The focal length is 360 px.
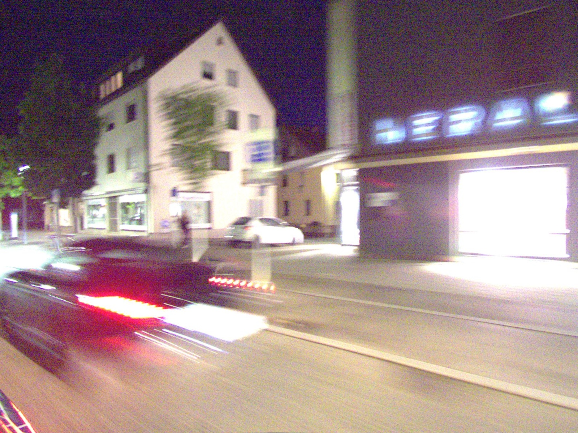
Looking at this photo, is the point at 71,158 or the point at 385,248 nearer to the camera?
the point at 385,248

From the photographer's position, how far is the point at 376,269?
9346 mm

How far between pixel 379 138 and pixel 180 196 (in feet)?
48.5

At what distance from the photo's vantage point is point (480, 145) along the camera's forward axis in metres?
9.23

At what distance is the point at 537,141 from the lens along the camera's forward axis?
8453mm

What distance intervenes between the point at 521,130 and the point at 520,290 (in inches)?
183

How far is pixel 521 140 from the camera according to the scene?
8.75 m

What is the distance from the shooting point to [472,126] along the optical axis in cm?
983

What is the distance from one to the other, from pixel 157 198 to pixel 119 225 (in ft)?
17.0

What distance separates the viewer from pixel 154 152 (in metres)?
21.1

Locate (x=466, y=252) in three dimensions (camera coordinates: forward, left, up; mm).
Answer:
(10024, -4859, -958)

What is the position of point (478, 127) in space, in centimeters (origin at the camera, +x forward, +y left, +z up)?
(981, -509, 233)

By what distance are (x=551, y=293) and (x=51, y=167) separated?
18.1 meters

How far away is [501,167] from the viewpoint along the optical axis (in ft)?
31.7

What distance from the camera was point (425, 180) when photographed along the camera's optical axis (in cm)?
1054

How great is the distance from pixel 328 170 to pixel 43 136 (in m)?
13.4

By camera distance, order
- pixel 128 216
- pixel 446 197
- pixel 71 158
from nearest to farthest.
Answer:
pixel 446 197 < pixel 71 158 < pixel 128 216

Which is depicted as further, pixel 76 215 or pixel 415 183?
pixel 76 215

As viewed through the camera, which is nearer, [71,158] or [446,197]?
[446,197]

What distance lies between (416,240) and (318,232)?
22637mm

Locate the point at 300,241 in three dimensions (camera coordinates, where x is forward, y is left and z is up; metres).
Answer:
(17.82, -0.54, -1.23)

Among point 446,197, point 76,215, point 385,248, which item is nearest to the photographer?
point 446,197

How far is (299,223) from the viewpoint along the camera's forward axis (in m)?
34.9
